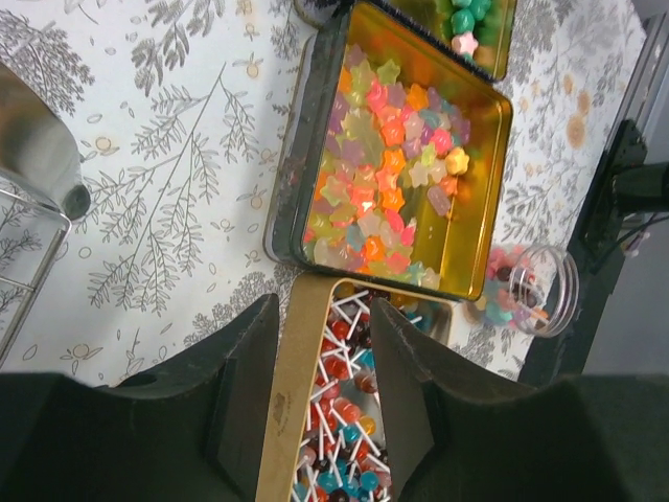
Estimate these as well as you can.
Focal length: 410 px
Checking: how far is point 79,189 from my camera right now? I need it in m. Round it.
~0.22 metres
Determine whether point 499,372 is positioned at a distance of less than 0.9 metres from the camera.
yes
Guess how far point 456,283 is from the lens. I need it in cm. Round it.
~34 centimetres
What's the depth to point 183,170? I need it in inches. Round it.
~10 inches
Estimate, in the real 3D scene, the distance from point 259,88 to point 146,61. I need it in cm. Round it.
~7 centimetres
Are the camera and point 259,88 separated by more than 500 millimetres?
no
